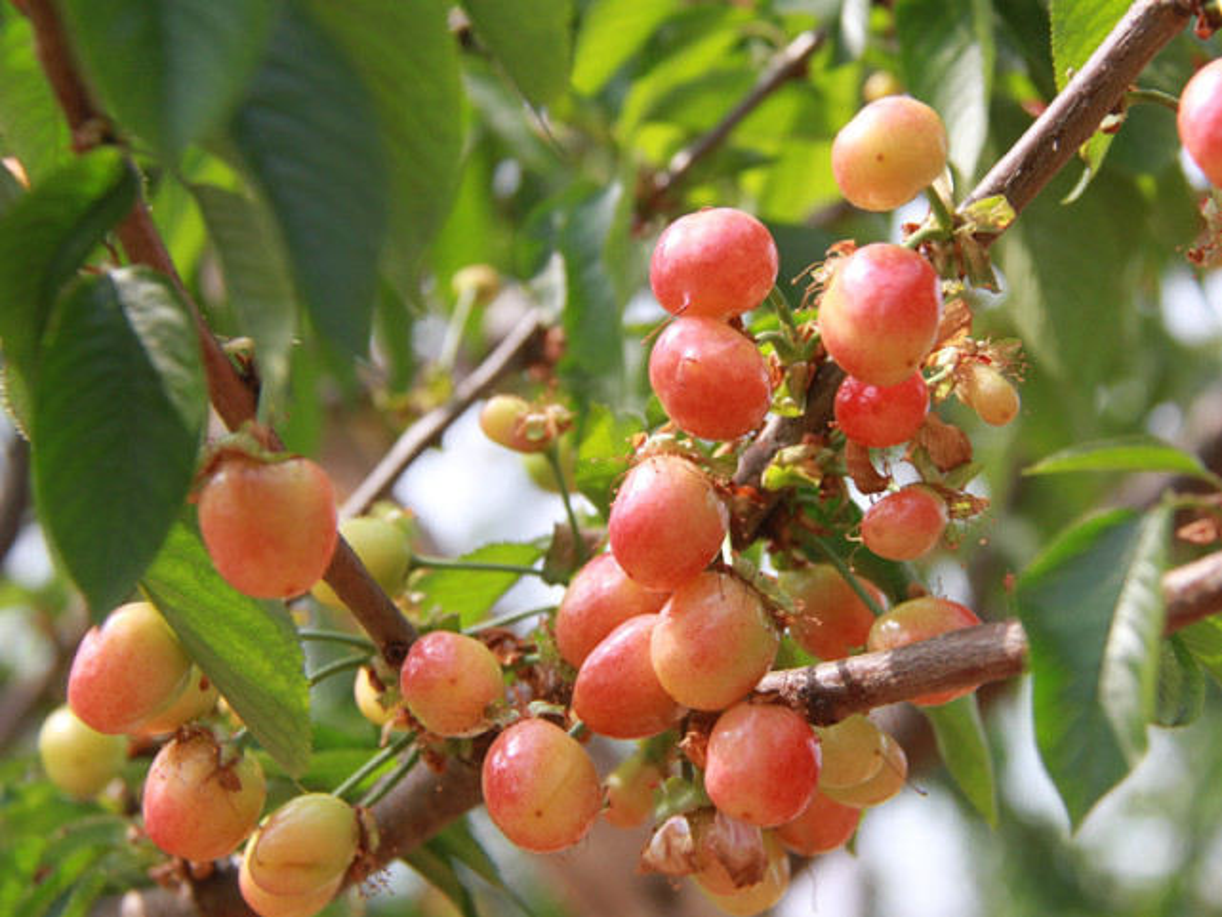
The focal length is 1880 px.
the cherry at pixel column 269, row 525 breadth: 0.019 m
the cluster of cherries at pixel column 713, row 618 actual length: 0.112 m
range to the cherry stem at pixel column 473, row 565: 0.335 m
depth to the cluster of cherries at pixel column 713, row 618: 0.254 m
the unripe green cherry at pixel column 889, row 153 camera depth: 0.262 m
